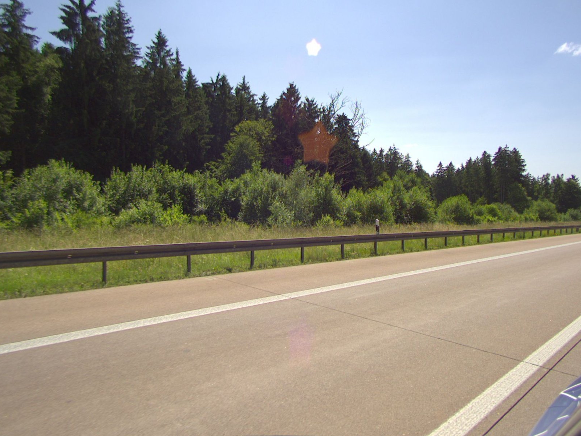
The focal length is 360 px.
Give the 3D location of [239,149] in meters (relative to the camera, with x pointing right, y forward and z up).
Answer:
(-7.13, 50.08, 9.18)

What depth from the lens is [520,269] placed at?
10.0 metres

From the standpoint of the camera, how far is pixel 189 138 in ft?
175

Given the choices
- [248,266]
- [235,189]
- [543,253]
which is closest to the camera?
[248,266]

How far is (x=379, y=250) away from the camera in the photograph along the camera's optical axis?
576 inches

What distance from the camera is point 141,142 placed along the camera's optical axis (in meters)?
40.8

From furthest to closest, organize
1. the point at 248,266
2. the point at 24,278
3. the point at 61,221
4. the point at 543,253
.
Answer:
the point at 61,221, the point at 543,253, the point at 248,266, the point at 24,278

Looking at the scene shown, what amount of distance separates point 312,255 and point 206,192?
30.3m

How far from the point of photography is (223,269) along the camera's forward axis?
9.67 meters

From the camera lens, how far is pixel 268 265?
10409 mm

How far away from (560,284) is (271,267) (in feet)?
21.8

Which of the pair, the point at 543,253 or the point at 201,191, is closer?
the point at 543,253

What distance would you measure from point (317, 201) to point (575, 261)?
26440 mm

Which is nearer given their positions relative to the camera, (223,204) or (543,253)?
(543,253)

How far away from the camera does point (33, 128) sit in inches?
1780

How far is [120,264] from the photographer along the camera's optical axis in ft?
31.4

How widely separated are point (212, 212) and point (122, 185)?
9.75 m

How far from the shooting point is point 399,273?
9.15 meters

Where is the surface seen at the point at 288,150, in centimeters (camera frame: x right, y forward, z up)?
(-40, 5971, 1069)

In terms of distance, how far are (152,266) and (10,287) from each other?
10.3ft

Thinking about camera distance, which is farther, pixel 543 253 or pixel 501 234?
pixel 501 234

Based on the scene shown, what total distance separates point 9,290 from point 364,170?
6043 centimetres

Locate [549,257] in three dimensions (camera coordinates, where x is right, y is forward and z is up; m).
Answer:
(9.28, 13.16, -1.34)
